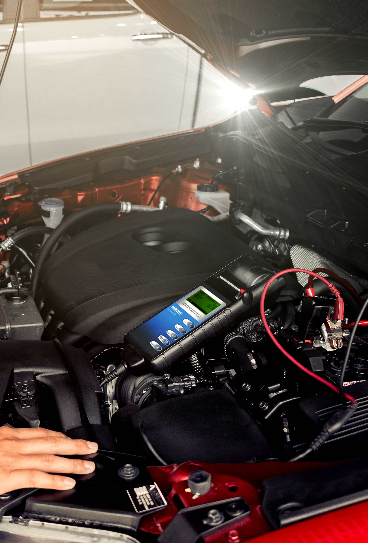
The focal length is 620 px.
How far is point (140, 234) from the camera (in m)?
1.635
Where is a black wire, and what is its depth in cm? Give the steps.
Pixel: (159, 187)
Edge pixels: (147, 206), (171, 170)
Size in pixels = √((171 − 147)² + (206 − 170)²) = 43 px
Actual size ≈ 14.2 cm
Depth = focal length × actual size / size in pixels = 620 × 14.2 / 43 = 204.7 cm
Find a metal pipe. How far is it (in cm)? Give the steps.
Pixel: (262, 229)
Edge pixels: (234, 215), (287, 237)
Size in pixels = √((287 − 234)² + (237 − 215)²) = 57 px
Actual size ≈ 14.9 cm
Depth = focal length × actual size / size in pixels = 620 × 14.9 / 57 = 162.1 cm
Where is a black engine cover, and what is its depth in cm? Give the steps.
Pixel: (133, 270)
Edge pixels: (49, 304), (226, 232)
Size in pixels = √((226 − 49)² + (304 − 232)²) = 191 px
Actual size ≈ 45.4 cm
Depth = focal length × actual size / size in pixels = 620 × 45.4 / 191 = 147.4 cm
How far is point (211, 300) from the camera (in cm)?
131.9
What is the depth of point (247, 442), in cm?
112.6
